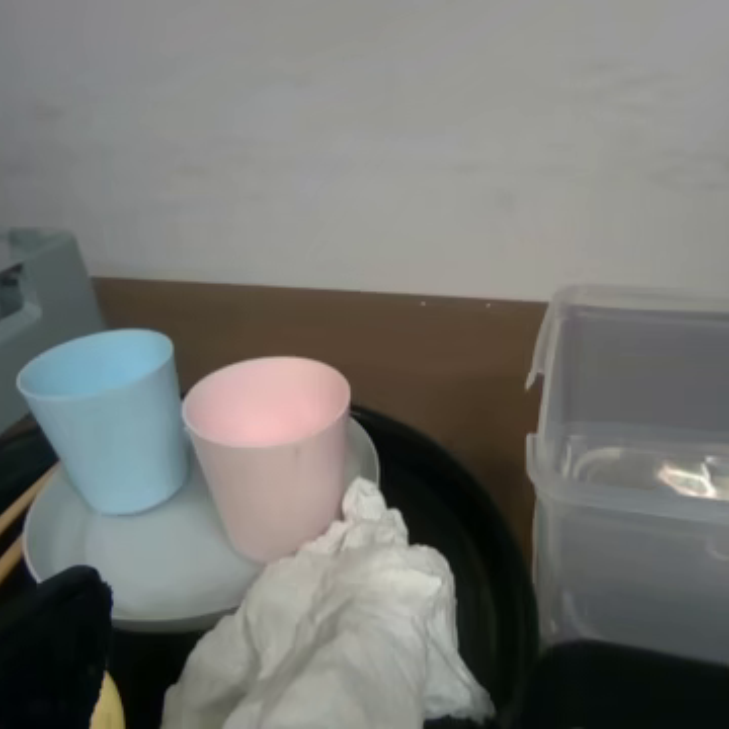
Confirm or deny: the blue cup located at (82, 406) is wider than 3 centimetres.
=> Yes
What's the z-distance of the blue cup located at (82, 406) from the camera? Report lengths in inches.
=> 12.4 inches
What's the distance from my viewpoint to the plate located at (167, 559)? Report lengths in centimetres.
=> 33.7 centimetres
